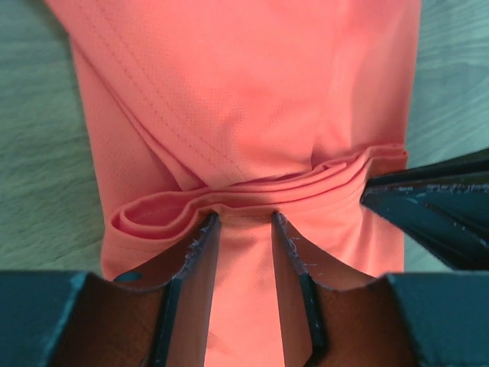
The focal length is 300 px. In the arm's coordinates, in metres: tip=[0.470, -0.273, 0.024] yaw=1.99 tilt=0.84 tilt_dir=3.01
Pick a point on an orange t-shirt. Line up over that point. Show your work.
Orange t-shirt: at (243, 110)
Going straight down, the gripper lands at: (242, 216)
Gap right in the picture: about -0.001 m
Gap up in the picture: about 0.052 m
Picture right, in the arm's axes = (cos(yaw), sin(yaw)) = (cos(1.99), sin(1.99)) = (-0.407, 0.913)
Picture up, in the arm's axes = (-sin(yaw), cos(yaw)) = (-0.913, -0.407)
Move = gap right * picture right + gap up * picture up = -0.001 * (-0.407, 0.913) + 0.052 * (-0.913, -0.407) = (-0.047, -0.022) m
Target = tip + move = (0.470, -0.273) + (-0.047, -0.022) = (0.423, -0.295) m
Distance to move = sqrt((-0.047)^2 + (-0.022)^2) = 0.052 m
Lined up before the move (within 0.02 m)? 0.052 >= 0.02, so no
